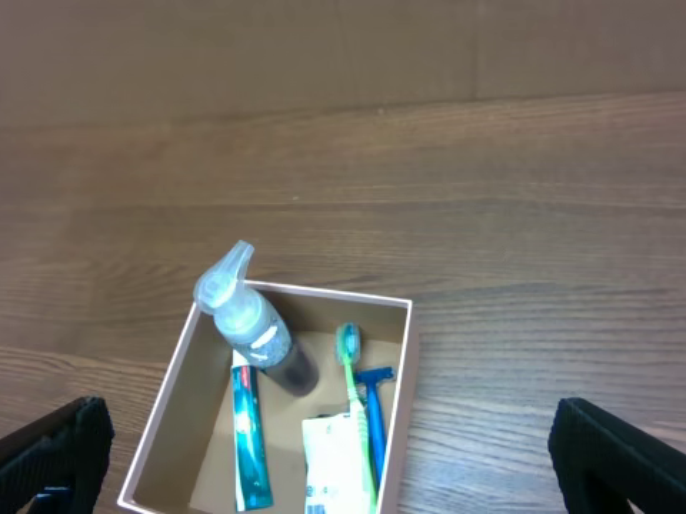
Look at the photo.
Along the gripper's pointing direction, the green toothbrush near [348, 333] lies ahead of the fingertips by 27.9 centimetres.
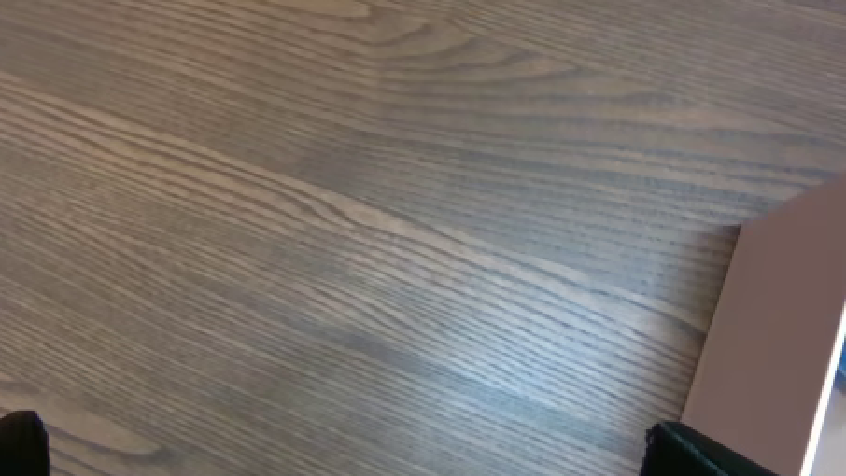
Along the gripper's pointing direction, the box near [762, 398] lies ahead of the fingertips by 11.5 centimetres.
